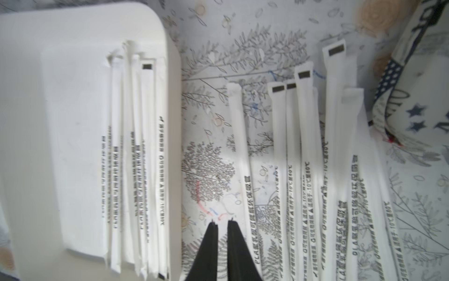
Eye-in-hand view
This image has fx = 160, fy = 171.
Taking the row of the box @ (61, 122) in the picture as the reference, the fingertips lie below it.
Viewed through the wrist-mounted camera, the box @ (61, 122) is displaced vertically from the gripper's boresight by 2.4 cm up.
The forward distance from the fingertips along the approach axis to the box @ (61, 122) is 10.9 cm.
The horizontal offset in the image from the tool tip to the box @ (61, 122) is 18.9 cm to the left.
